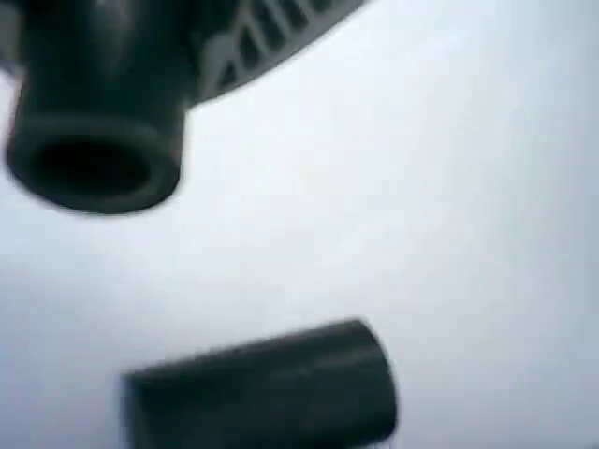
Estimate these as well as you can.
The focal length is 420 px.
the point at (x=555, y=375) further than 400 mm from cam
No

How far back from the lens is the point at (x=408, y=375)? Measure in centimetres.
21.6 cm

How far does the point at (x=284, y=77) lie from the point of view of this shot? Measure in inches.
6.2 in

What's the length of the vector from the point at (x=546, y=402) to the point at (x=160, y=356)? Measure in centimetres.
20.2 cm

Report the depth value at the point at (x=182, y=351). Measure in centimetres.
20.7 cm

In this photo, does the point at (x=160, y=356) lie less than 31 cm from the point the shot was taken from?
Yes

